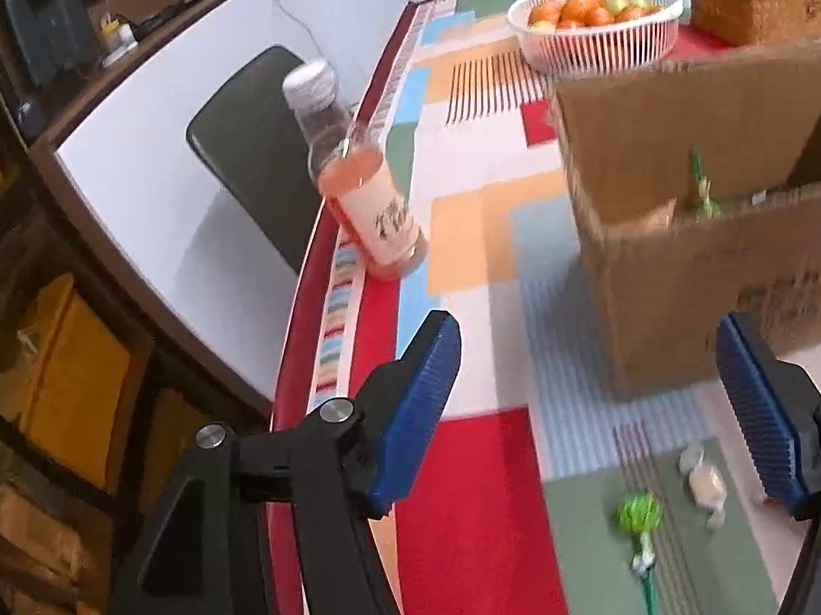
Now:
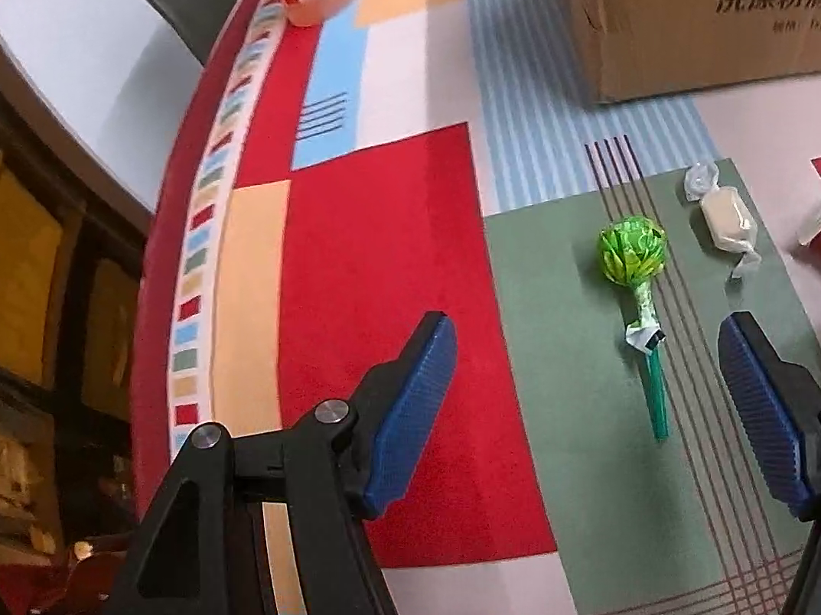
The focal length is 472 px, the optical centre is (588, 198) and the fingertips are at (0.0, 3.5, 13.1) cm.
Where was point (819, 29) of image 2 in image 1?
[792, 330]
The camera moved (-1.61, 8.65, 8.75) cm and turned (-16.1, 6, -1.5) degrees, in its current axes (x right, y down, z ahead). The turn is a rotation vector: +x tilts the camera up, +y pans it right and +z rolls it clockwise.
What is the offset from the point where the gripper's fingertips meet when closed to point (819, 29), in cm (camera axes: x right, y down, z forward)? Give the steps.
Match in image 1: (792, 330)
Lens distortion: too large to triangulate
Depth by eye: about 19.2 cm
Right of the camera: about 10.9 cm
Down from the camera: about -7.9 cm
Offset = (right, down, depth) - fingertips = (10.9, -7.9, 19.2) - (0.0, 3.5, 13.1) = (10.9, -11.4, 6.1) cm
Between the fingers? no
